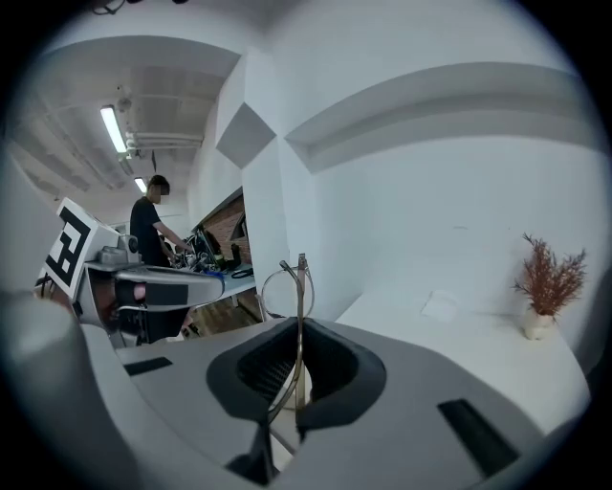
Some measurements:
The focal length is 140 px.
the surface at (293, 298) z distance from camera = 644 mm
the surface at (250, 290) z distance from camera = 1534 mm
the surface at (357, 142) z distance from camera = 480 mm
the surface at (227, 188) z distance from camera = 1170 mm
the surface at (203, 165) z distance from camera = 1866 mm
